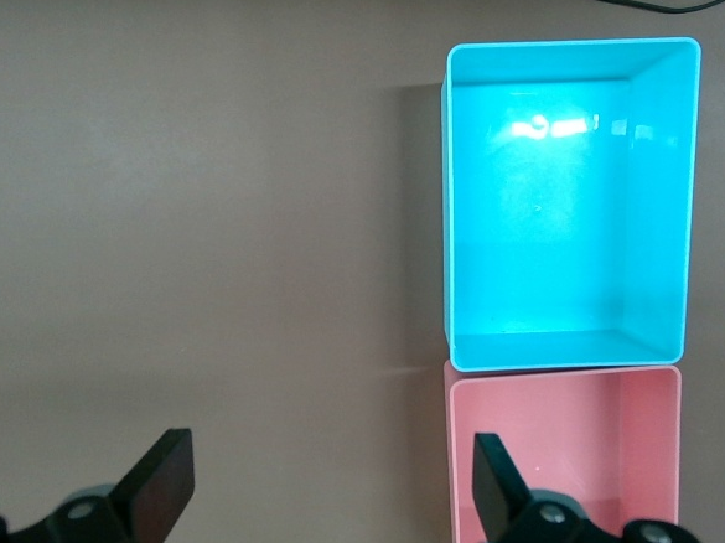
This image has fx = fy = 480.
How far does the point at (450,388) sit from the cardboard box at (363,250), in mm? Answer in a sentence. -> I can't tell, because I don't see any cardboard box.
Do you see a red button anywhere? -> No
Where in the image do you see a blue bin, and how far from the camera (in mm)? -> (570,206), 564 millimeters
The point at (378,531) to the point at (436,4), how far, in mm? Answer in a sentence. -> A straight line from the point at (378,531) to the point at (436,4) would be 646 millimeters long.
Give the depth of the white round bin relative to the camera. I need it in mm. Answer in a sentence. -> I'd need a view that shows the white round bin, and this one doesn't.
